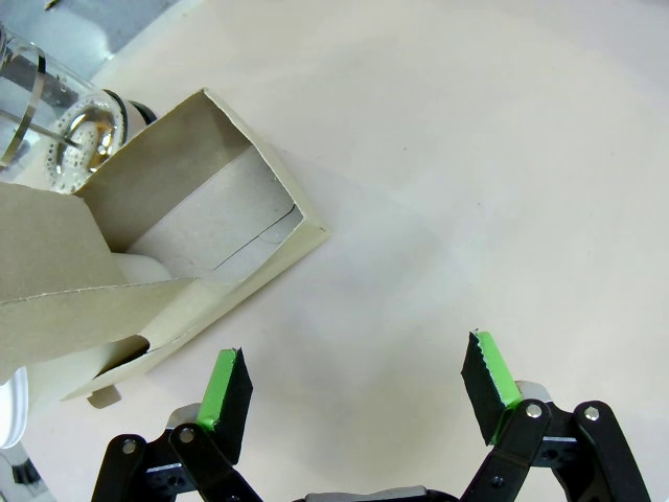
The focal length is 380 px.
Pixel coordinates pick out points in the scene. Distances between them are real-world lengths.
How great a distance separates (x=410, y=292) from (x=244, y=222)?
11.9 cm

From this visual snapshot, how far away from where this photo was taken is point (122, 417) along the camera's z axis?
0.841 ft

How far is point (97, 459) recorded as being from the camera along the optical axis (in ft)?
0.848

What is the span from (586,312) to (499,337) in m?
0.068

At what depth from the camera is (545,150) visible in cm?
22.6

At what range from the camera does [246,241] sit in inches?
9.83

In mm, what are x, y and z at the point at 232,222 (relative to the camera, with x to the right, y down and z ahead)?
(-69, -23, 252)

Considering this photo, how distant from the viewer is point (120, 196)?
0.202 meters

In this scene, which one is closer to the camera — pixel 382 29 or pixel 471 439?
pixel 471 439

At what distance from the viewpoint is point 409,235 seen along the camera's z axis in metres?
0.236

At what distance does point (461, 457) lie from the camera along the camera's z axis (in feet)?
0.729

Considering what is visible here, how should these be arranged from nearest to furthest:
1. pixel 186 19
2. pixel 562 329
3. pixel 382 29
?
pixel 562 329 → pixel 382 29 → pixel 186 19

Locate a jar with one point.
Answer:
(63, 126)

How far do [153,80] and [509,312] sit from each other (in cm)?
32.5

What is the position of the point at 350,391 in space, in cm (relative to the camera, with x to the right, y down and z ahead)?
(1.1, 8.7, 23.5)

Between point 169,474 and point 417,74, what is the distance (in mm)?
264

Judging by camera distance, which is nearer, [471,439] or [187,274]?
[471,439]

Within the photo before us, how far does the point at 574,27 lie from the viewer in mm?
226
